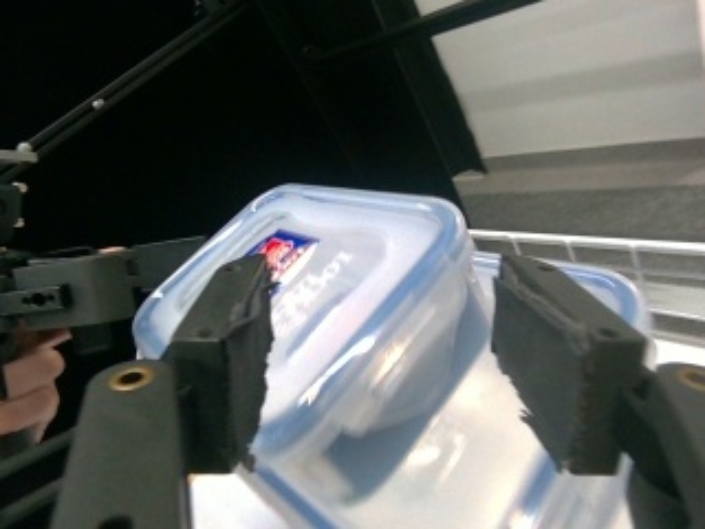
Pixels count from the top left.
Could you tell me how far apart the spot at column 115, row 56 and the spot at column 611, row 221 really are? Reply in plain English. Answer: It's about 137.4 centimetres.
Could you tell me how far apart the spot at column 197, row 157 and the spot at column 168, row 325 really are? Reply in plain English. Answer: It's about 105.3 centimetres.
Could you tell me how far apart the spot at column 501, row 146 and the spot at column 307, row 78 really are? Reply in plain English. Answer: It's about 86.3 centimetres.
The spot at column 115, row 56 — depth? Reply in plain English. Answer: 100.7 centimetres.
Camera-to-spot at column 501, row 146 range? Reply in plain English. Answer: 182.4 centimetres or so.
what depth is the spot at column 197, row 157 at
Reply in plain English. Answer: It's about 115.0 centimetres away.
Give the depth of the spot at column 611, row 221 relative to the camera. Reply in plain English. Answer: Estimated at 142.3 centimetres.
